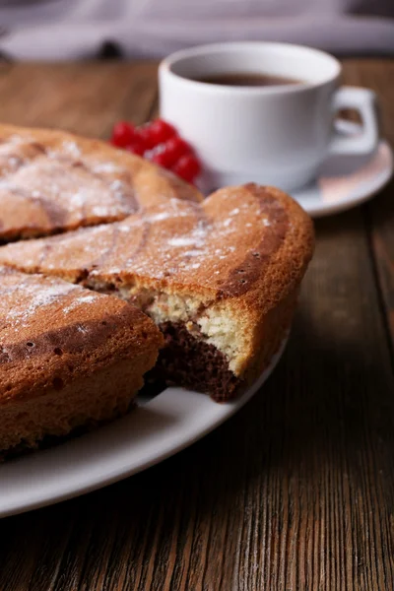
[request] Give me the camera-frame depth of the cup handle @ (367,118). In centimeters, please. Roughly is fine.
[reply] 55 cm
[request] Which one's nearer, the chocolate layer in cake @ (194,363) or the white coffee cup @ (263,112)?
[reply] The chocolate layer in cake
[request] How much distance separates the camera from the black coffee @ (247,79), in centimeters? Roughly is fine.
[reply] 55 cm
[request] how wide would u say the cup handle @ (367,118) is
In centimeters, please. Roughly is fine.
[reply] 2 cm
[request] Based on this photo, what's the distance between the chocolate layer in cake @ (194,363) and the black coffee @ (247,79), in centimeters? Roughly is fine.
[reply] 21 cm
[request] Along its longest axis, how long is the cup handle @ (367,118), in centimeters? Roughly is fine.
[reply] 3 cm
